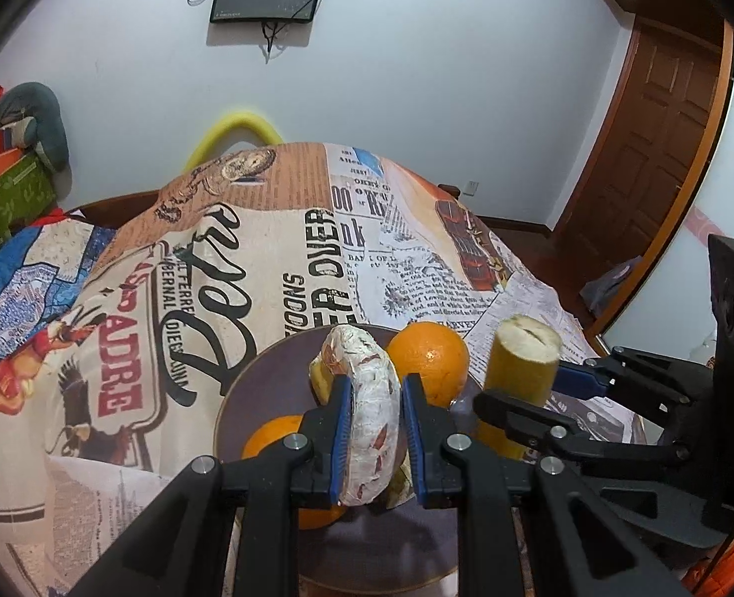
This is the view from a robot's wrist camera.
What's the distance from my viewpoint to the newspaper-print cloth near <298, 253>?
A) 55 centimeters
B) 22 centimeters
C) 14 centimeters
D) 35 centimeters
D) 35 centimeters
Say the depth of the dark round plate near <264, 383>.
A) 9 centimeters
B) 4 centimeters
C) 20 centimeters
C) 20 centimeters
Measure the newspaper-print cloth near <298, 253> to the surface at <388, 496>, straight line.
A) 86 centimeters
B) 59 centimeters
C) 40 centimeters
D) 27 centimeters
D) 27 centimeters
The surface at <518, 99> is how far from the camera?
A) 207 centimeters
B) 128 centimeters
B) 128 centimeters
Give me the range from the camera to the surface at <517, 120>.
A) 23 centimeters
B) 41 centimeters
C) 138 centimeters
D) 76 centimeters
C) 138 centimeters
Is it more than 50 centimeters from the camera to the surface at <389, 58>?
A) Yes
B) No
A) Yes
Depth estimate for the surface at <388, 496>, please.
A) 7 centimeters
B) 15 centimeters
B) 15 centimeters
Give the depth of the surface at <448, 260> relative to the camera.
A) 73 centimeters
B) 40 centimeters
B) 40 centimeters
